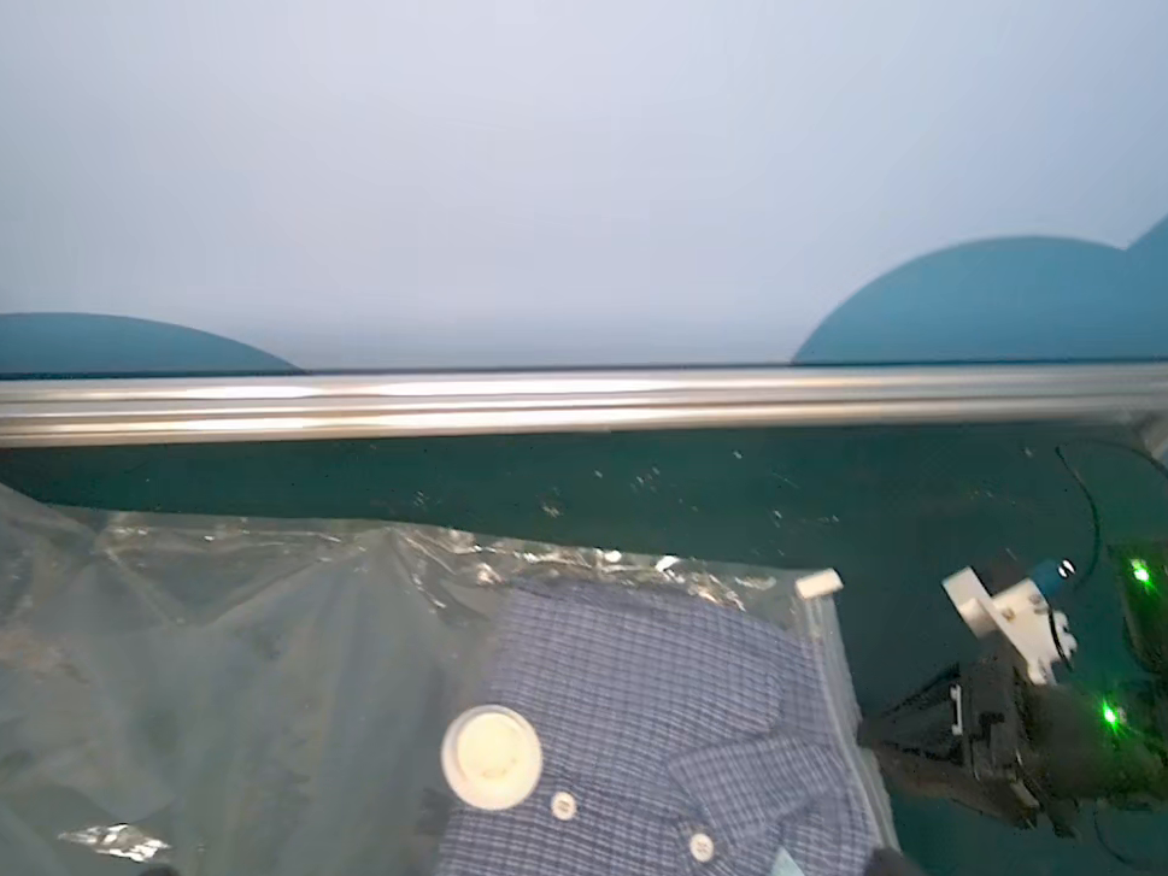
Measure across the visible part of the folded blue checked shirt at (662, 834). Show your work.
Real size ~ 23.4 cm
Edge pixels: (448, 828), (876, 841)
Size in pixels = sqrt((876 - 448)**2 + (841 - 828)**2) = 428 px
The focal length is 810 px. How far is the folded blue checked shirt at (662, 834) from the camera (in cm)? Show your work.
Distance from the camera = focal length * real size / size in pixels = 810 * 23.4 / 428 = 44.3 cm
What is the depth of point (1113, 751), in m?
0.387
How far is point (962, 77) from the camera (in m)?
0.479
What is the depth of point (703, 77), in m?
0.460
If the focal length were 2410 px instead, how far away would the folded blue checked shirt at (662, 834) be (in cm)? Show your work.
Distance from the camera = focal length * real size / size in pixels = 2410 * 23.4 / 428 = 131.8 cm
